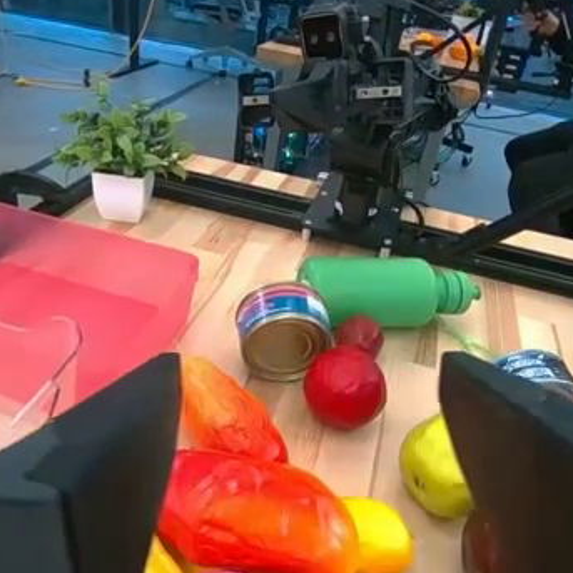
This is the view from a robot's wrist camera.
Query: If this photo were rotated a quarter turn anticlockwise, which part would the green bottle at <396, 291> end up in, top or bottom?
Result: top
Query: On which side of the red tomato at <344, 391>, right or left as the camera sees it, should a brace go so it doesn't tip when the gripper pulls it sideways?
Result: left
Query: An arrow in the image starts at the green bottle at <396, 291> and ends at the orange pepper at <226, 423>. Ignoring vertical movement, which way does it point, right or left?
Result: left
Query: Relative to the gripper in the camera image, which side does the orange pepper at <226, 423> leave unoccupied, left or right?
Result: right
Query: Would the green bottle at <396, 291> have a bigger row number than the orange pepper at <226, 423> in an image array where row 0 is the top?
Result: no
